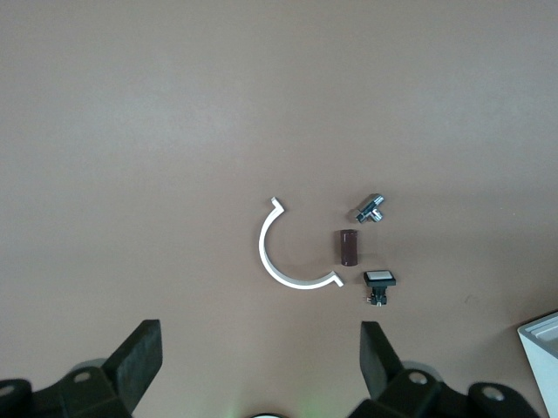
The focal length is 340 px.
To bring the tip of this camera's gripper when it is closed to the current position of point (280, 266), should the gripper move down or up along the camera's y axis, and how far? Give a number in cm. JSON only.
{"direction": "down", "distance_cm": 3.6}

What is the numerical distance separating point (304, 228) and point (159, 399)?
0.46 meters

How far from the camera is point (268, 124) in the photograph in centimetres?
57.9

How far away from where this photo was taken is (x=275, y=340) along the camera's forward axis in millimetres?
652

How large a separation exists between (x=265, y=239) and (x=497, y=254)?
1.402ft

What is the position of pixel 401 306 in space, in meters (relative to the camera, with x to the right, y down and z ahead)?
(0.226, 0.177, 0.637)

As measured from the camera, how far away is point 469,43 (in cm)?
55.2

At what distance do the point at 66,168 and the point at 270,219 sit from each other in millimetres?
374

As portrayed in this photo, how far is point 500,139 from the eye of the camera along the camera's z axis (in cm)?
58.0

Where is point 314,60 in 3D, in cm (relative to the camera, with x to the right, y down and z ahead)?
(5.4, -25.3, 55.9)

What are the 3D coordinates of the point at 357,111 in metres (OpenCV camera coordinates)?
(0.129, -0.173, 0.574)

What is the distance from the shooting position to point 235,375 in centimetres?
66.7

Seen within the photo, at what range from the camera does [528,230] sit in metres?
0.61

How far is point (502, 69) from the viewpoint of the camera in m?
0.56

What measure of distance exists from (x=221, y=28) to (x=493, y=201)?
0.56 m

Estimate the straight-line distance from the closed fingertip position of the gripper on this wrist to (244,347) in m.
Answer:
0.53

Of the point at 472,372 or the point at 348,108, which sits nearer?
the point at 348,108

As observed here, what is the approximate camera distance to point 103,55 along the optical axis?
56.1cm

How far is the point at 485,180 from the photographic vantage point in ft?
1.95

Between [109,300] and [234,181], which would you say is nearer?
[234,181]

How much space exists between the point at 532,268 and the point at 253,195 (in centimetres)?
53.3

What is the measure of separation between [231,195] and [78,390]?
511 millimetres

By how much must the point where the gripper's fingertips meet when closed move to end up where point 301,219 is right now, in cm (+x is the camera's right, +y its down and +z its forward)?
(4.5, -5.1, 44.4)

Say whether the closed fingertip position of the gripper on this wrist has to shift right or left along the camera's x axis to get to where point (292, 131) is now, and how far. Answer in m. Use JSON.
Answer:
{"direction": "right", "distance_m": 0.029}
